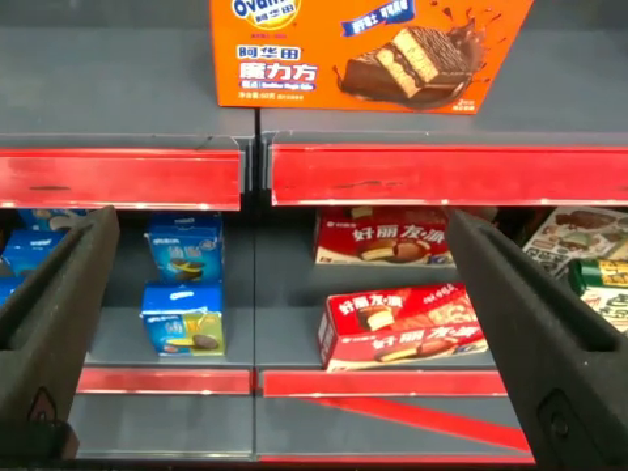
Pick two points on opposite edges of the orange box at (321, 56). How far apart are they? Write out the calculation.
Real size ≈ 18.5 cm
Edge pixels: (215, 56), (504, 56)
Size in the image = 504 − 215 = 289 px
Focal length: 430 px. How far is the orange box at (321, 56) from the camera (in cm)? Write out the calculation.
Distance from the camera = focal length × real size / size in the image = 430 × 18.5 / 289 = 27.5 cm
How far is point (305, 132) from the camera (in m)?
0.289
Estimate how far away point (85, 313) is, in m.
0.101
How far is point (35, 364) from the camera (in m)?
0.075
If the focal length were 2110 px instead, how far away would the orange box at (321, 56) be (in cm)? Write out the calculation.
Distance from the camera = focal length × real size / size in the image = 2110 × 18.5 / 289 = 135.1 cm
